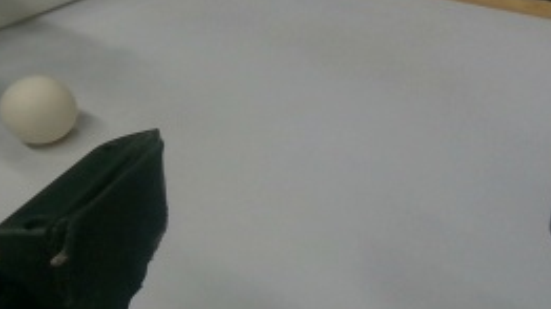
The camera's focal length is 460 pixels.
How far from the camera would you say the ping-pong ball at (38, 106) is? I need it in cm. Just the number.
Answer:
25.3
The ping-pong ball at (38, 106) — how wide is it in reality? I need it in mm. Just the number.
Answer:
38
